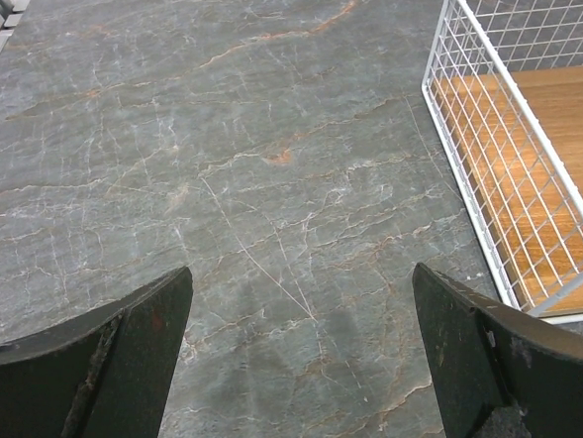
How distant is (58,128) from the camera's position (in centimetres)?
31.4

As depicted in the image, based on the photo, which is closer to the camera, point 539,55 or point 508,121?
point 508,121

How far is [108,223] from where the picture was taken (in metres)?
0.262

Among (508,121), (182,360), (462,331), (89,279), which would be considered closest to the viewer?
(462,331)

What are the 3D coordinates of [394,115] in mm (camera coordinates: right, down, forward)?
(79, -79, 296)

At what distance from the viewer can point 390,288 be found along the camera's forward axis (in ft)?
0.730

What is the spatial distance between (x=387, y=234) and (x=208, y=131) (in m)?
0.157

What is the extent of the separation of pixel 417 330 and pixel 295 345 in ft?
0.221

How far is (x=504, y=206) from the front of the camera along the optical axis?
213 mm

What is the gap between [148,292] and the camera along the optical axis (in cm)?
11.4

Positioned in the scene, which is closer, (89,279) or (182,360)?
(182,360)

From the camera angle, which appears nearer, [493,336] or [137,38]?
[493,336]

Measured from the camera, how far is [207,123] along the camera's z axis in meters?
0.305

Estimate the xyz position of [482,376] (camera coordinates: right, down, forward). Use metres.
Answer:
(0.046, 0.038, 0.090)

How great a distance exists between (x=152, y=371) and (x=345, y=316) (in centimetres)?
12.6

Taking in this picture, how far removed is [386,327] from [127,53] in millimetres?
330

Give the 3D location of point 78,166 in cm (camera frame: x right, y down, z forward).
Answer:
(-15.7, -3.8, 29.1)

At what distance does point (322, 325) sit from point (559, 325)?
130 millimetres

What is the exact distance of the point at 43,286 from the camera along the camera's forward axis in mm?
241

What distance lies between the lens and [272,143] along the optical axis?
289mm

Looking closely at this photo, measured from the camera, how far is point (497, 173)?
24.7cm

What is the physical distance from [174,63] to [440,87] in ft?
0.743

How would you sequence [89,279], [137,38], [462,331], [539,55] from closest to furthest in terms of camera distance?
[462,331]
[89,279]
[539,55]
[137,38]
